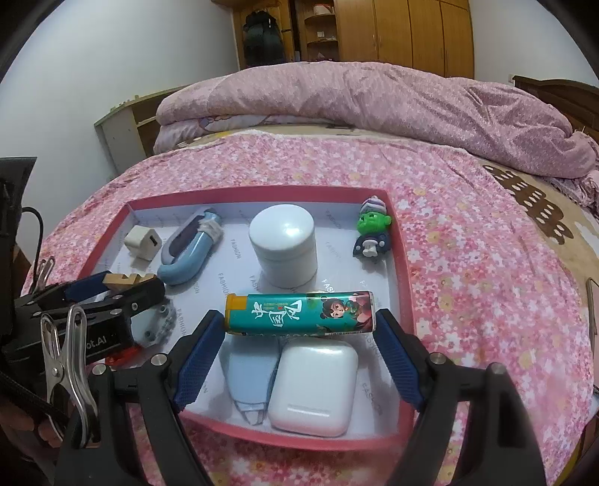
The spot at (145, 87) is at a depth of 1.173 meters.
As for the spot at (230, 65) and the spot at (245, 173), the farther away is the spot at (230, 65).
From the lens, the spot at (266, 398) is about 0.106 meters away.
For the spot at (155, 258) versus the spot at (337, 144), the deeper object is the spot at (337, 144).
